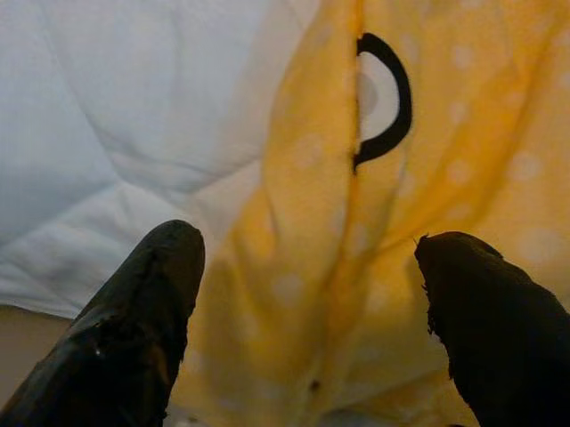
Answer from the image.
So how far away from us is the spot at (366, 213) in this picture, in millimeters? Approximately 120 mm.
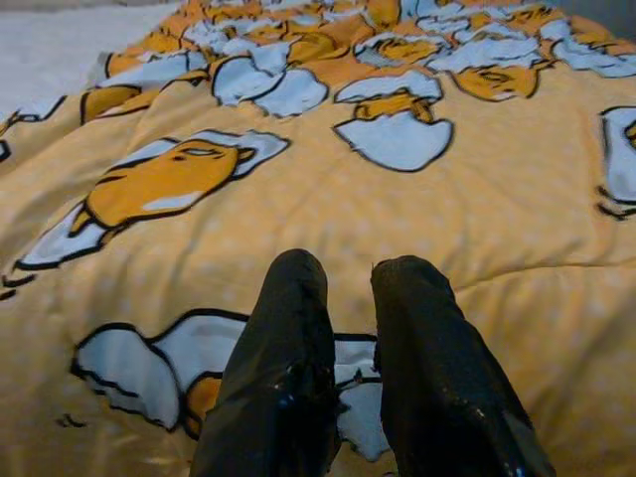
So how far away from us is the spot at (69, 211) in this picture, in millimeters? Approximately 359 mm.
